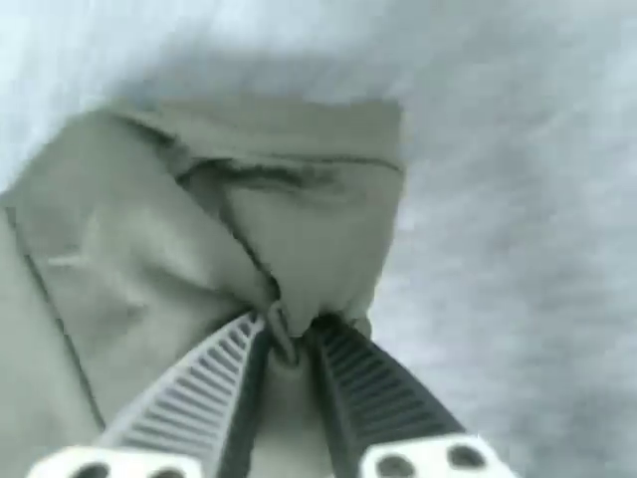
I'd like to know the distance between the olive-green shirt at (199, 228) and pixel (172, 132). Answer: 0.030 m
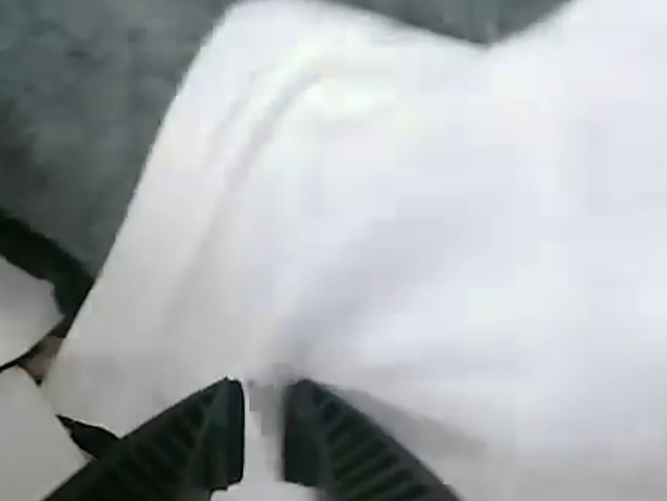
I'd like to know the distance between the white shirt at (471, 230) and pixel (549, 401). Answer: 0.033 m
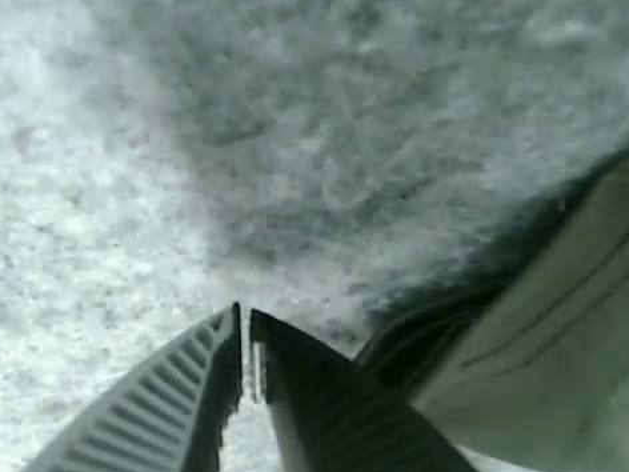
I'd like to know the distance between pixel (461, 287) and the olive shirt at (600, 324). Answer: 0.039 m
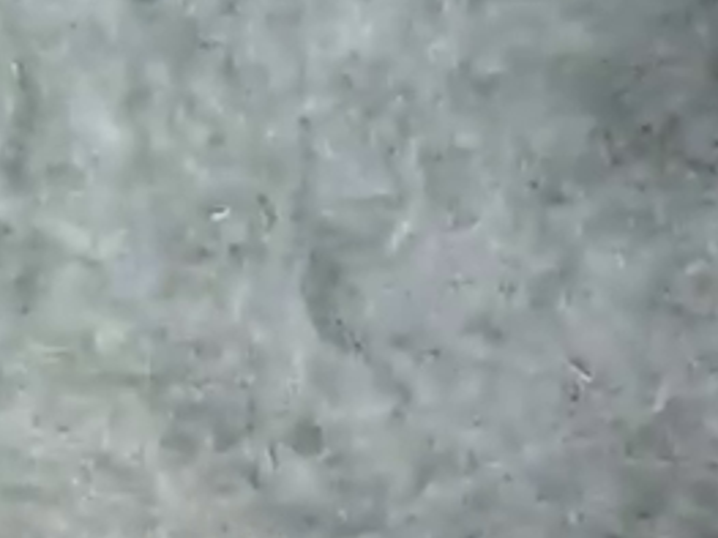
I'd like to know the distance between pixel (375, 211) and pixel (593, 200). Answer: 0.029 m
